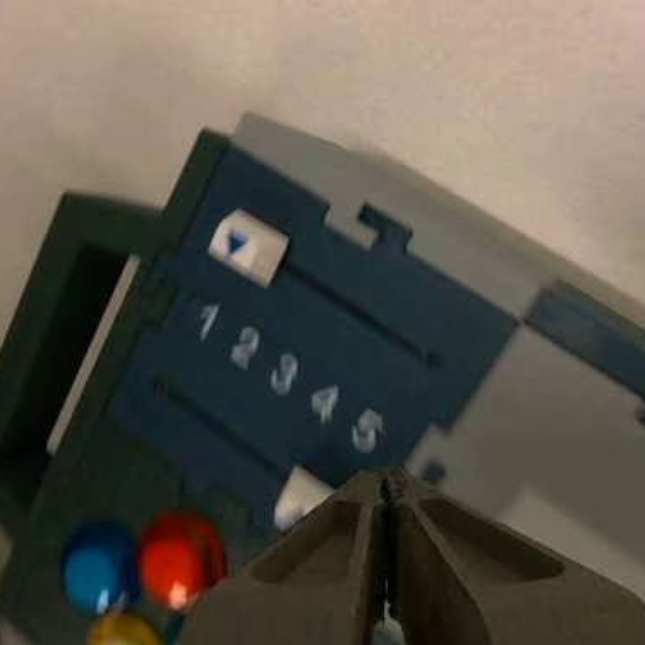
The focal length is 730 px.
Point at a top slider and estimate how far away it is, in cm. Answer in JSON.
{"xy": [247, 249], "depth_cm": 21.6}
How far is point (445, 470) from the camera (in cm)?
20.7
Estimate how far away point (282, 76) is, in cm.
29.8
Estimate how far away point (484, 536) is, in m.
0.103
